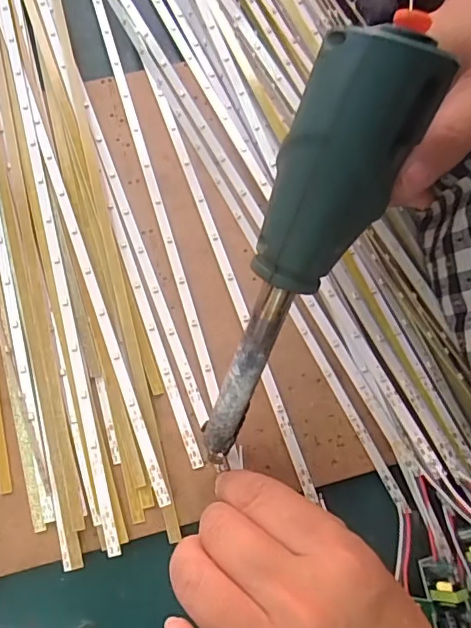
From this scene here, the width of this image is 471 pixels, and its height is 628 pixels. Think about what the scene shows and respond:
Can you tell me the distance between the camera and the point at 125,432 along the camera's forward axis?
243 mm

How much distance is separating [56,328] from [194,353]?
7.6 cm

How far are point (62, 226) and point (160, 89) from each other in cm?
10.9

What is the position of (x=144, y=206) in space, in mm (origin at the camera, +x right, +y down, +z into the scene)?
(-56, -63, 281)

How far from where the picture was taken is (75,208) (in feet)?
0.894

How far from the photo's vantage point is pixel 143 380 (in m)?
0.252

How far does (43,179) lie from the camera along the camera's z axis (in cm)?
26.8

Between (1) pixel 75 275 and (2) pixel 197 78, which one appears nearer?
(1) pixel 75 275

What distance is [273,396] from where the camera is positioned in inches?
10.36

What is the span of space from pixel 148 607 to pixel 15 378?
0.431 feet

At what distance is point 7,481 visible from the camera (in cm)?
23.1

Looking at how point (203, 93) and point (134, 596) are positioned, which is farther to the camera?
point (203, 93)

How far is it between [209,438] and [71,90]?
223 millimetres

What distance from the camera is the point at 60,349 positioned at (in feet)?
0.809

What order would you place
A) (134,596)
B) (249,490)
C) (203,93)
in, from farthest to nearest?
(203,93) > (134,596) > (249,490)

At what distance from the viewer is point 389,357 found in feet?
0.876

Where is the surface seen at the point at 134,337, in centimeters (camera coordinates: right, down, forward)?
(-5.7, 1.3, 25.6)

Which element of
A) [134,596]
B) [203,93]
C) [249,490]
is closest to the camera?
[249,490]

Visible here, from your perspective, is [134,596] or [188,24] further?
[188,24]

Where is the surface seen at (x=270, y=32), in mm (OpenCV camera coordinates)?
(18, -175, 308)

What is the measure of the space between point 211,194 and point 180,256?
0.044 meters

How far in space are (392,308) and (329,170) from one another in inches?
5.36

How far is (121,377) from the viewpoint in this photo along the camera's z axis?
246 mm
